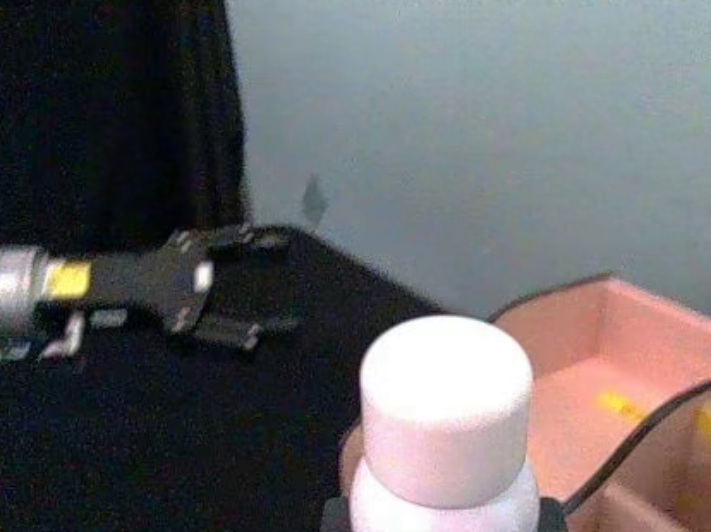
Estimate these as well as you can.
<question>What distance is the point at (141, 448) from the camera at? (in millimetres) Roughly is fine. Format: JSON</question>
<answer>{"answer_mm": 488}</answer>
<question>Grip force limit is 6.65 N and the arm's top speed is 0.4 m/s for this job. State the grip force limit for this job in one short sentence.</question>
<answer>The grip force limit is 6.65 N.</answer>
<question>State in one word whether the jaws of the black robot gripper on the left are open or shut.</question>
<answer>Open</answer>
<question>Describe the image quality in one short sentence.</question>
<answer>The image is grainy and somewhat blurry.</answer>
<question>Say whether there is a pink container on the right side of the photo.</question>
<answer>Yes, there is.</answer>
